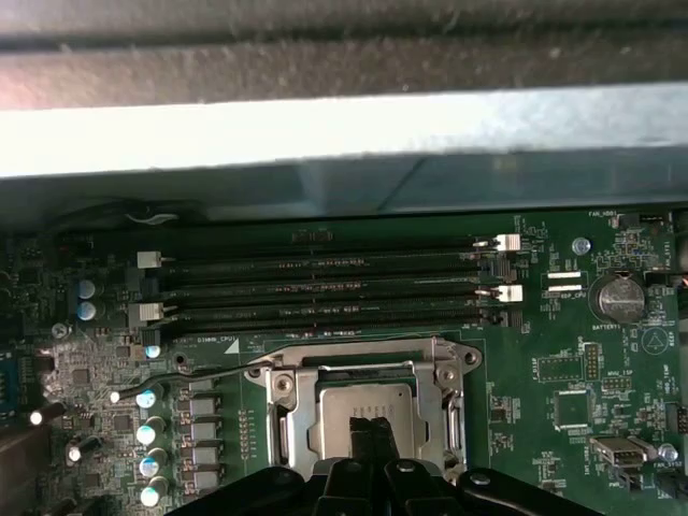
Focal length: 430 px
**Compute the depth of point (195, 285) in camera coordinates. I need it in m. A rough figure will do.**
I'd say 0.18 metres.

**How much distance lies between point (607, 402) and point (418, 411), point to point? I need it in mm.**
Just about 88 millimetres.

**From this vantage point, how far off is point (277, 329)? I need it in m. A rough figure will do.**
Somewhere near 0.18 metres.

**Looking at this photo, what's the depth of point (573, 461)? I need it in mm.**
188 millimetres from the camera.

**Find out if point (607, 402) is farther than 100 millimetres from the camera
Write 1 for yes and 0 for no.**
1

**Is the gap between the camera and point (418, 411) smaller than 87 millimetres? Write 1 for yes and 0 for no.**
0

